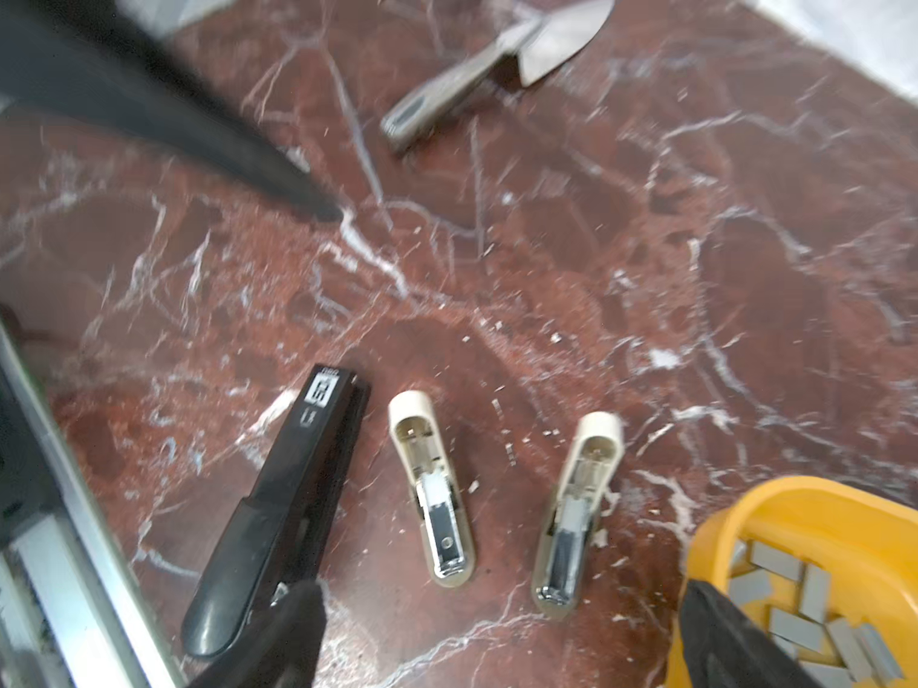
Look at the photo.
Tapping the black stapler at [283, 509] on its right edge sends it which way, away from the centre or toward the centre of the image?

away from the centre

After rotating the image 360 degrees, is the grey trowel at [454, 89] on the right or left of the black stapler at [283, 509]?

right

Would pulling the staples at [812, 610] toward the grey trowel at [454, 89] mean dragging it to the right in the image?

no

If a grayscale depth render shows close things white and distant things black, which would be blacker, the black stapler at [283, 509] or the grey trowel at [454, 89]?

the grey trowel

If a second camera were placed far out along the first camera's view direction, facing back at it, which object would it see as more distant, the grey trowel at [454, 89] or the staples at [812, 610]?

the staples

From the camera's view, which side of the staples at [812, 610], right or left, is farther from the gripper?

right

